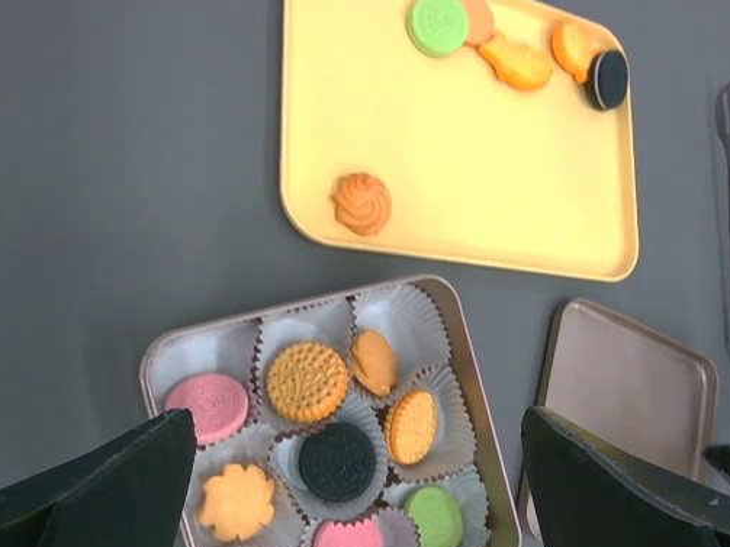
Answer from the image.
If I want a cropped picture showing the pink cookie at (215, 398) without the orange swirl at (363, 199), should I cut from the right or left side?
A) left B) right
B
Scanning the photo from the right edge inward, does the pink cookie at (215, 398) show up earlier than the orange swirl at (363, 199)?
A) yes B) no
B
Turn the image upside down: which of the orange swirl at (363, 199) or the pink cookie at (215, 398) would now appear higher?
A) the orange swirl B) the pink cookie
B
